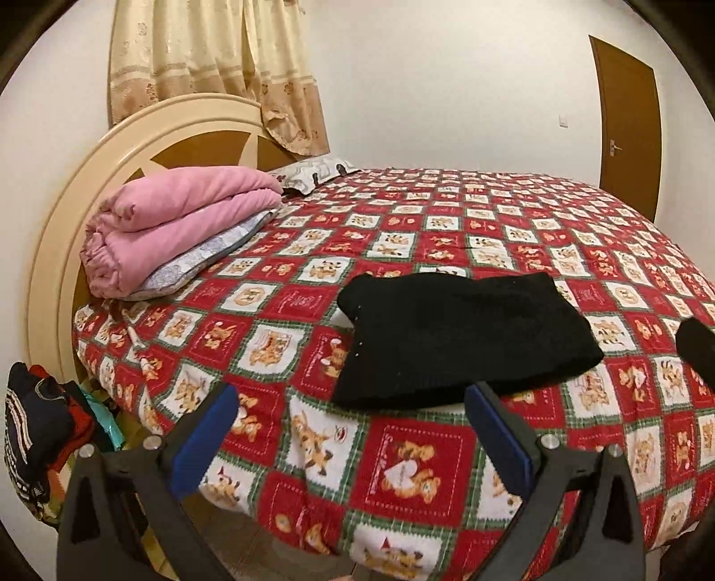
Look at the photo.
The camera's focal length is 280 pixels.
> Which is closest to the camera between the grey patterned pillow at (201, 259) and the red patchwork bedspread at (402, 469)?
the red patchwork bedspread
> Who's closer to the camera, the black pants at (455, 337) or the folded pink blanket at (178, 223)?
the black pants
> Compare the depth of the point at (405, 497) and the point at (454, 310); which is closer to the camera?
the point at (405, 497)
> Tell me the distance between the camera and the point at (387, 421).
23.2cm
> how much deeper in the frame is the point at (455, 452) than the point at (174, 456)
13.8cm
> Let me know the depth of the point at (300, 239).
61.2cm
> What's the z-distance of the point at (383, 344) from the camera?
25.5cm
